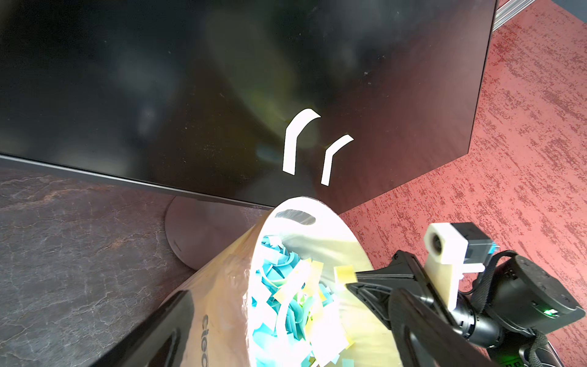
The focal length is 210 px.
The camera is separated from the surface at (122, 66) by 130 millimetres.
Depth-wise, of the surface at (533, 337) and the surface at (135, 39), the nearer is the surface at (135, 39).
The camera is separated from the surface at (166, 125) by 175 millimetres.
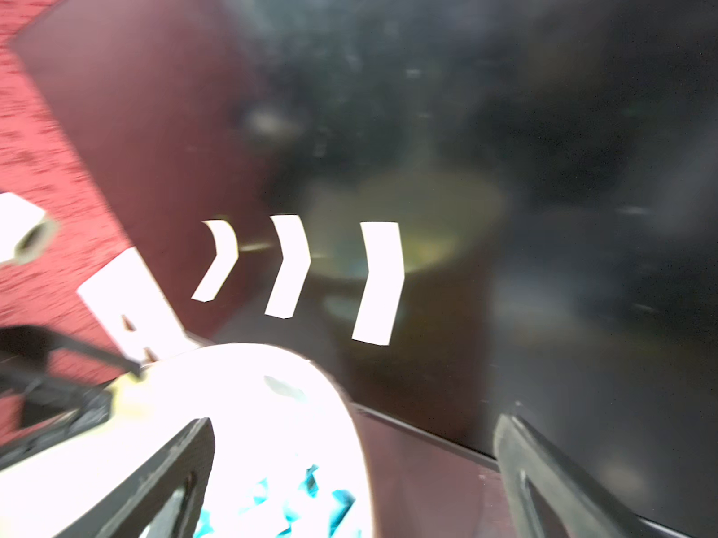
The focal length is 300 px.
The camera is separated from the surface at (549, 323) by 164 millimetres.
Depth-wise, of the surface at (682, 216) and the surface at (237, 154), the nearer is the surface at (682, 216).
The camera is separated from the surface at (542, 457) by 76 millimetres.
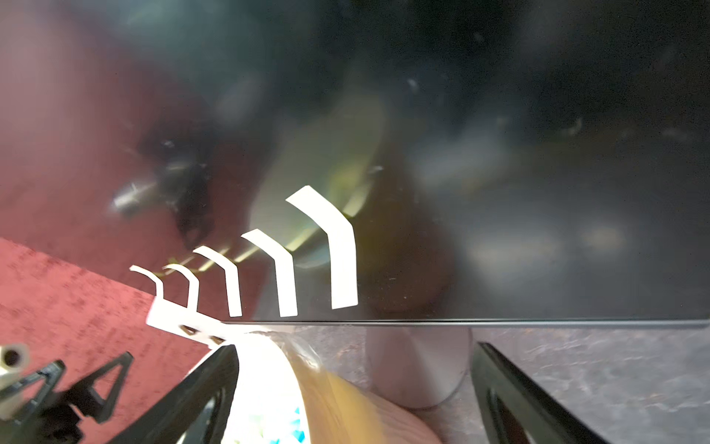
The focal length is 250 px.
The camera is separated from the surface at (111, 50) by 93 millimetres.
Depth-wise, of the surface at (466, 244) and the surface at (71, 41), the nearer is the surface at (71, 41).
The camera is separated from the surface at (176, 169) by 138 millimetres.
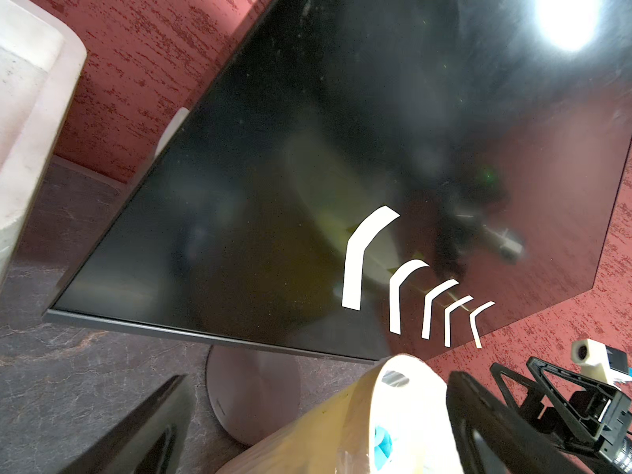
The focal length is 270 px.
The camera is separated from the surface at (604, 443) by 279 millimetres.
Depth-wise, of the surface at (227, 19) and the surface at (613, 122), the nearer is the surface at (613, 122).
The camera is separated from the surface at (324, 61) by 102 millimetres.
